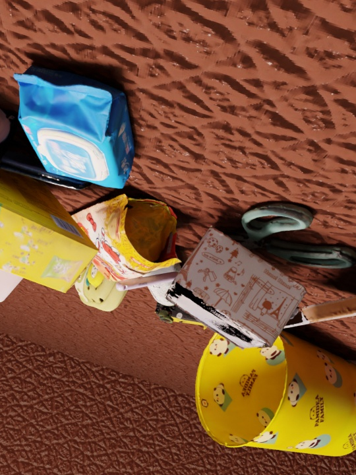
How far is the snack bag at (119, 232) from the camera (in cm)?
79.8
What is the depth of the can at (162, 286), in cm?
91.1
